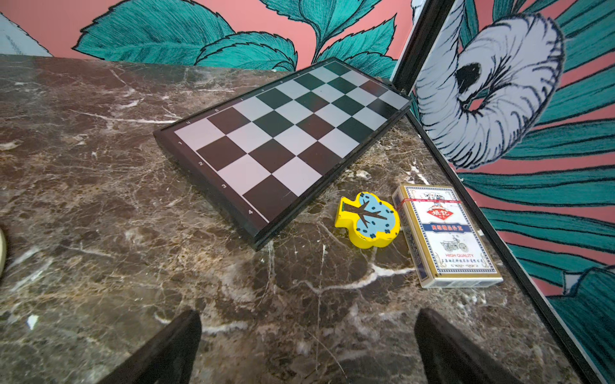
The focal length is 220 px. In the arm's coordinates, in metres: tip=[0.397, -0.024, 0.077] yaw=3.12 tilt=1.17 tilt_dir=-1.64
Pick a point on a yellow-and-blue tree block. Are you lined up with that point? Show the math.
Yellow-and-blue tree block: at (367, 219)
Spot straight below the gripper: (292, 344)
Offset right in the picture ≈ 0.061 m
Offset up in the picture ≈ 0.087 m
Picture right, in the arm's axes = (cos(yaw), sin(yaw)) = (cos(3.12), sin(3.12)) = (-1.000, 0.022)
Picture up, in the arm's axes = (-sin(yaw), cos(yaw)) = (-0.022, -1.000)
Move = offset right × picture right + offset up × picture up = 0.061 × (-1.000, 0.022) + 0.087 × (-0.022, -1.000) = (-0.063, -0.086) m
Goal = tip + move = (0.397, -0.024) + (-0.063, -0.086) = (0.334, -0.110) m
Length of the move = √((-0.063)² + (-0.086)²) = 0.107 m
Lined up (within 0.02 m)? 0.107 ≥ 0.02, so no
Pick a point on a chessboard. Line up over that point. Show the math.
Chessboard: at (290, 140)
Spot straight below the gripper: (292, 344)
Offset right in the picture ≈ -0.013 m
Offset up in the picture ≈ 0.157 m
Picture right, in the arm's axes = (cos(yaw), sin(yaw)) = (cos(3.12), sin(3.12)) = (-1.000, 0.022)
Picture up, in the arm's axes = (-sin(yaw), cos(yaw)) = (-0.022, -1.000)
Move = offset right × picture right + offset up × picture up = -0.013 × (-1.000, 0.022) + 0.157 × (-0.022, -1.000) = (0.010, -0.157) m
Goal = tip + move = (0.397, -0.024) + (0.010, -0.157) = (0.407, -0.181) m
Length of the move = √(0.010² + (-0.157)²) = 0.157 m
Already lined up (within 0.02 m)? 0.157 ≥ 0.02, so no
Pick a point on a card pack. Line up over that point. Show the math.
Card pack: at (446, 232)
Spot straight below the gripper: (292, 344)
Offset right in the picture ≈ 0.131 m
Offset up in the picture ≈ 0.080 m
Picture right, in the arm's axes = (cos(yaw), sin(yaw)) = (cos(3.12), sin(3.12)) = (-1.000, 0.022)
Picture up, in the arm's axes = (-sin(yaw), cos(yaw)) = (-0.022, -1.000)
Move = offset right × picture right + offset up × picture up = 0.131 × (-1.000, 0.022) + 0.080 × (-0.022, -1.000) = (-0.133, -0.077) m
Goal = tip + move = (0.397, -0.024) + (-0.133, -0.077) = (0.264, -0.101) m
Length of the move = √((-0.133)² + (-0.077)²) = 0.154 m
Already lined up (within 0.02 m)? 0.154 ≥ 0.02, so no
